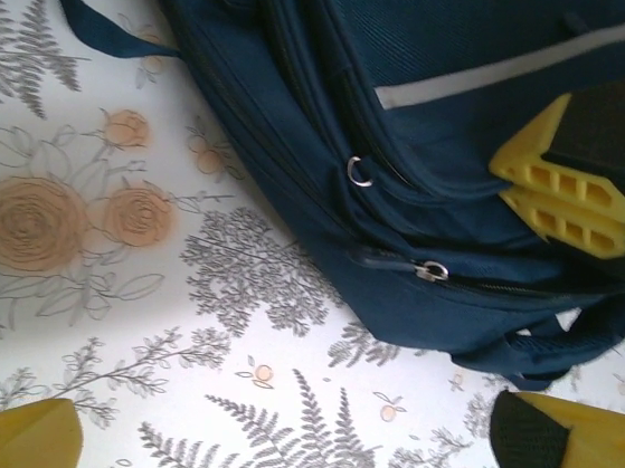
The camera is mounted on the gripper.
<question>With this view, which vertical direction should the gripper go to line up with the bag near (367, 104)?
[A] down
[B] up</question>
<answer>B</answer>
<question>Does the gripper overshoot the bag near (367, 104) with its fingertips when it advances 6.2 inches in its pointing direction?
[A] No
[B] Yes</question>
<answer>B</answer>
<question>Tell me if the bag near (367, 104) is on the left or right side of the fingertips as seen in the image.
[A] left
[B] right</question>
<answer>B</answer>
